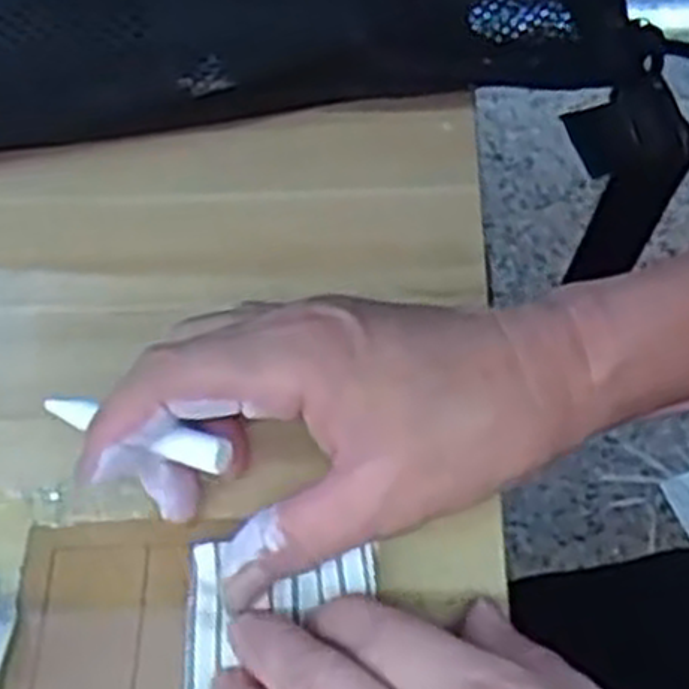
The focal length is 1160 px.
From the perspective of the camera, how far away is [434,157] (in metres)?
0.418

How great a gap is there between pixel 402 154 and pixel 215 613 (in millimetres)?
178

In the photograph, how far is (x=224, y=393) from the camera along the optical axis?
30.3cm

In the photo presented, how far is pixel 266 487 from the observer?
0.353 meters

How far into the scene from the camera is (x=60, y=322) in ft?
1.288

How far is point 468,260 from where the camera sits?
0.391 m

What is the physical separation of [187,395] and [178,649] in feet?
0.254

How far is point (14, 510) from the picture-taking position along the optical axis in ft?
1.173

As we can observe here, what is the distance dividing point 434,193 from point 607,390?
0.124 m

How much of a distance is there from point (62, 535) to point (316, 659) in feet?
0.331

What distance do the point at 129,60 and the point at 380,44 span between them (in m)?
0.081

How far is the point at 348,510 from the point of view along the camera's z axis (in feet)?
1.022

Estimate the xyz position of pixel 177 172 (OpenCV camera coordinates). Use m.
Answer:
(-0.061, -0.063, 0.423)

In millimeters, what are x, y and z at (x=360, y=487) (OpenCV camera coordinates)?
(5, 38, 308)

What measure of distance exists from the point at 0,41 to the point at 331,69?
0.347 feet

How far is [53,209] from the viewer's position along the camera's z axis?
1.372 ft

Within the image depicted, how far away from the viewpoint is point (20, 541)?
35.2cm

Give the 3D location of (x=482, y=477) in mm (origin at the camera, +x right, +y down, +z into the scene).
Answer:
(36, 35, 307)
